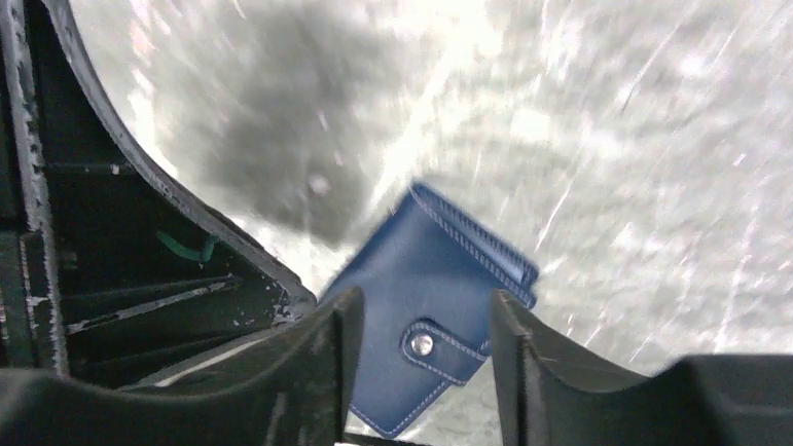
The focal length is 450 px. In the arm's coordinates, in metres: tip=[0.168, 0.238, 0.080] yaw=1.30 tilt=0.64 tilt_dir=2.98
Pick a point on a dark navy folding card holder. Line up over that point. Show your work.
Dark navy folding card holder: pixel (430, 266)
Going straight down, the gripper lands at: (439, 260)
Error right in the image ~ -0.004 m
Error up in the image ~ -0.003 m
Image right, in the arm's axes = (cos(yaw), sin(yaw)) = (cos(1.30), sin(1.30)) = (0.267, 0.964)
Image up, in the arm's axes = (-sin(yaw), cos(yaw)) = (-0.964, 0.267)
Move = error right * image right + error up * image up = -0.004 * (0.267, 0.964) + (-0.003) * (-0.964, 0.267) = (0.002, -0.005) m
Goal = tip + move = (0.168, 0.238) + (0.002, -0.005) = (0.170, 0.233) m
Distance to move = sqrt(0.002**2 + (-0.005)**2) = 0.005 m
Lined up to begin with (within 0.02 m)? 0.005 < 0.02, so yes
